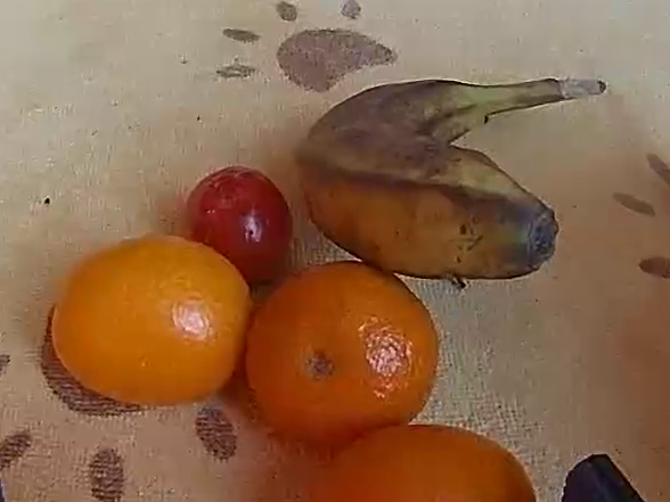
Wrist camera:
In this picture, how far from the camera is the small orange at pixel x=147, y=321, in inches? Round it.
5 inches
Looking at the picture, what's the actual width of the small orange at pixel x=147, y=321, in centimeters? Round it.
4 centimeters
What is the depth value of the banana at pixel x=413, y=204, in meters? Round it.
0.12 meters
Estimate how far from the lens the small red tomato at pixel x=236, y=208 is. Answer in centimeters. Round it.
17 centimeters
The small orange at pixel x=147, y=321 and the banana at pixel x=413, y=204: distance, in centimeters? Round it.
6 centimeters
